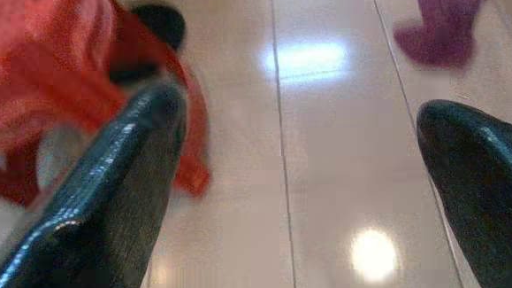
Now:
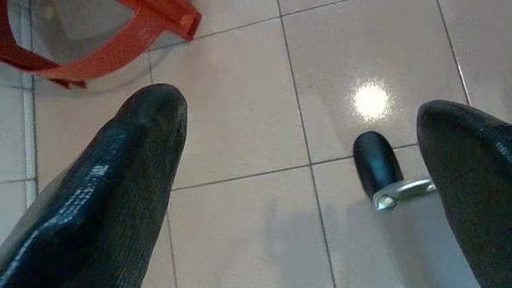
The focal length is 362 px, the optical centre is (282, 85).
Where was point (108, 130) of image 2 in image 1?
on the gripper
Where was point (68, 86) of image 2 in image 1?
hidden
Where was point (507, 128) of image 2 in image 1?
on the gripper
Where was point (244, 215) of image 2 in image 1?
out of view
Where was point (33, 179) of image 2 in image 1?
out of view
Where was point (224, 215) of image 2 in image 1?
out of view
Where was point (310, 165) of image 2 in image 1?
out of view
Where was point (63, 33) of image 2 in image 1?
hidden
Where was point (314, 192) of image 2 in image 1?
out of view
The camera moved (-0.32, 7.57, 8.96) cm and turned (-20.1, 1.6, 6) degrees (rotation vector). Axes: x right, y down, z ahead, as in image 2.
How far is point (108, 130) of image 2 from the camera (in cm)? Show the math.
Match in image 1: it moves with the camera, so can't triangulate
Depth ≈ 7.0 cm
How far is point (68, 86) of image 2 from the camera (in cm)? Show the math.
Match in image 1: hidden, so can't triangulate
Depth ≈ 78.1 cm
